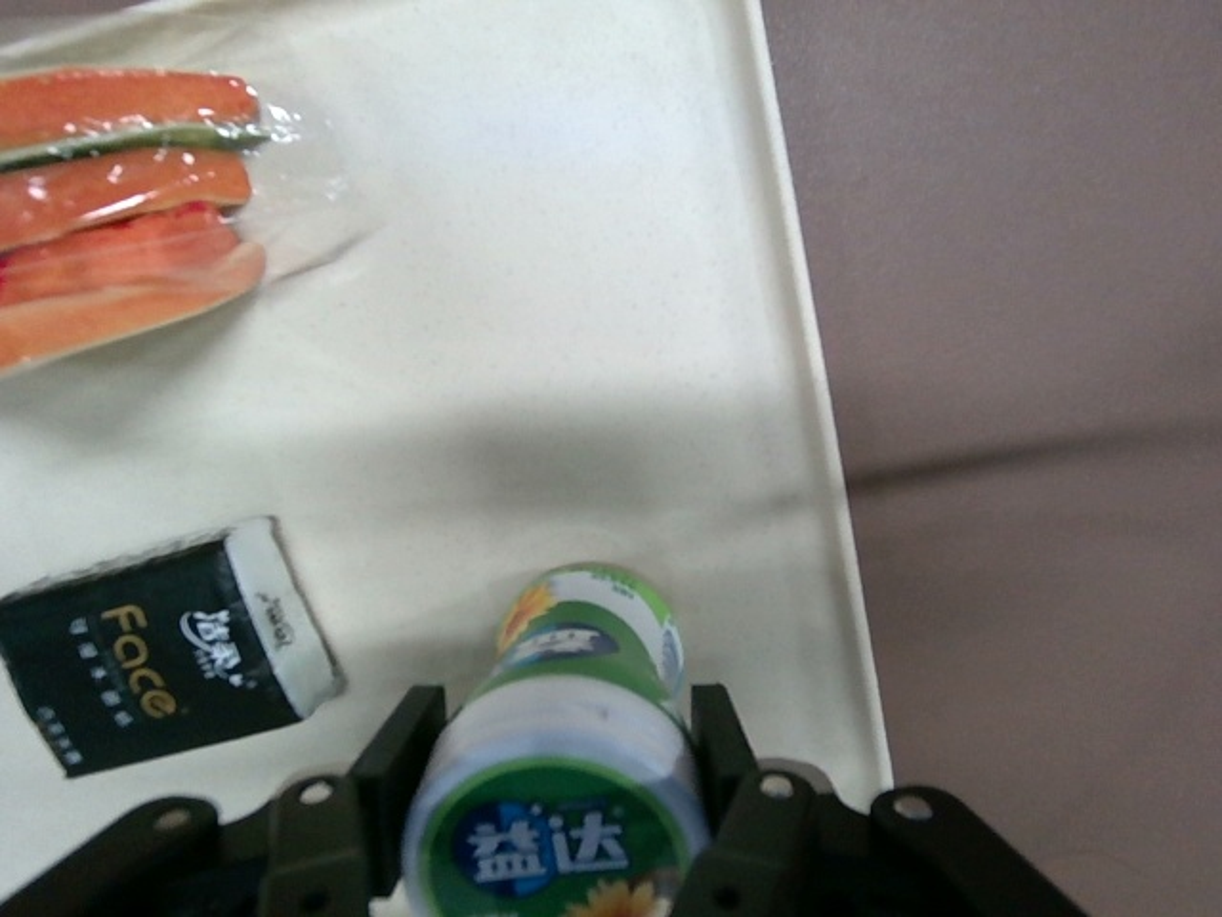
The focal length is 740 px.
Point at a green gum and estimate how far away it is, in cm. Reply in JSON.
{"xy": [562, 767], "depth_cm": 11.6}
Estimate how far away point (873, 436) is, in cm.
19.4
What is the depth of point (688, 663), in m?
0.208
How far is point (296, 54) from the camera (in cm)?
17.8
